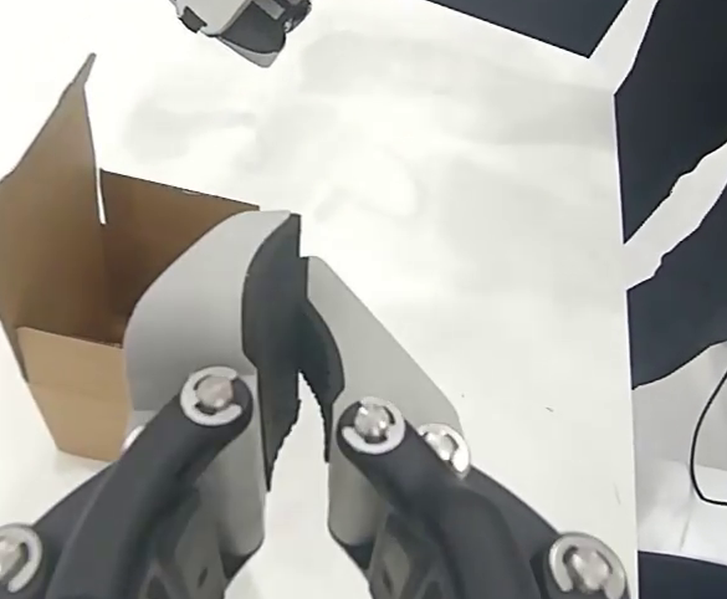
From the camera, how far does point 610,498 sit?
34.9cm

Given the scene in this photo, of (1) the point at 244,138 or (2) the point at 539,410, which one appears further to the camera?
(1) the point at 244,138

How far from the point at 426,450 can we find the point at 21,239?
0.156 meters

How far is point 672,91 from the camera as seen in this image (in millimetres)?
789

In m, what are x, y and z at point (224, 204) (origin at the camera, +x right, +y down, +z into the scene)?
(-0.059, -0.040, 0.248)

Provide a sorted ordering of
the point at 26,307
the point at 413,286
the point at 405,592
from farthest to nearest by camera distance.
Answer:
the point at 413,286 > the point at 26,307 > the point at 405,592

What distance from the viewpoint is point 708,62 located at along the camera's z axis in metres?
0.735

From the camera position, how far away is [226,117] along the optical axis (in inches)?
16.89

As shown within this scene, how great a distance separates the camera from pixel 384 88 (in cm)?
49.2

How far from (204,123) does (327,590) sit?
314 mm

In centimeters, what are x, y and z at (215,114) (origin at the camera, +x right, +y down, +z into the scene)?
(-10.9, -13.7, 42.7)

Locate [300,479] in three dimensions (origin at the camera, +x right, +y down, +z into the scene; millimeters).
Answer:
(-33, 93, 309)

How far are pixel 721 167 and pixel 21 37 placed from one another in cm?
193.8

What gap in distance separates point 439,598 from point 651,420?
4.396 feet

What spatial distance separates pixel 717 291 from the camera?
832mm

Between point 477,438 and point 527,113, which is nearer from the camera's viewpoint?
point 477,438

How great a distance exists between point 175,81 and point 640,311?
0.801 m

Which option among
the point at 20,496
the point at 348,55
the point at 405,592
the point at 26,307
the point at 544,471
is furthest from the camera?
the point at 348,55

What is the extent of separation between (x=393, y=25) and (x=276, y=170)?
227 mm

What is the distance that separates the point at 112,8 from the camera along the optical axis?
1.502 ft

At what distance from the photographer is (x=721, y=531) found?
74.1 centimetres

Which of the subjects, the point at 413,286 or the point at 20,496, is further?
the point at 413,286

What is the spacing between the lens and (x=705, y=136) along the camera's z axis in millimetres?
815
